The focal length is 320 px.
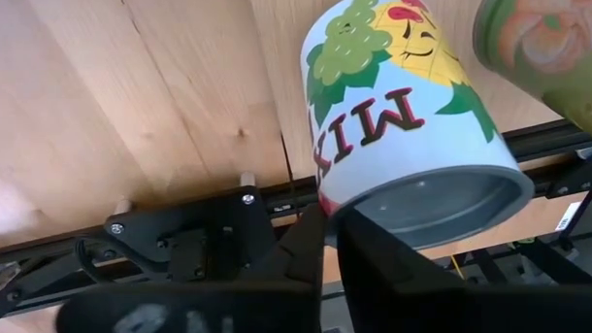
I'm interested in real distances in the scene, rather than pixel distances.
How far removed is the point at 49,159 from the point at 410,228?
0.790ft

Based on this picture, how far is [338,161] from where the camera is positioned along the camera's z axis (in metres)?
0.10

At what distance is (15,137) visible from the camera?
0.671 feet

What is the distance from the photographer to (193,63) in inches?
7.55

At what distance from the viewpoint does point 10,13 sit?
16.1 cm

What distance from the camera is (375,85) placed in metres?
0.10

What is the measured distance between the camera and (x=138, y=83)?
195 mm

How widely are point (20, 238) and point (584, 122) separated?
38.0 cm

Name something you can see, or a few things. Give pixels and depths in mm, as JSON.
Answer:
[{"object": "glossy paper-labelled can", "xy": [402, 118], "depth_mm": 90}]

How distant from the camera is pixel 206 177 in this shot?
9.85 inches

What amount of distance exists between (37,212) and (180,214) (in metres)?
0.12

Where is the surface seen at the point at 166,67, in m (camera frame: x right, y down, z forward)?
(-0.079, -0.061, 0.191)

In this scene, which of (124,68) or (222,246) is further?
(222,246)

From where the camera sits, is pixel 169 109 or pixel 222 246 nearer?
pixel 169 109

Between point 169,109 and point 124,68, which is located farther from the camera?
point 169,109

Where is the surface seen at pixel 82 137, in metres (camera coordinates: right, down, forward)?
(-0.146, -0.020, 0.212)

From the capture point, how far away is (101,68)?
0.609 feet

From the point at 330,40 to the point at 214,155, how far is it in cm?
14.6
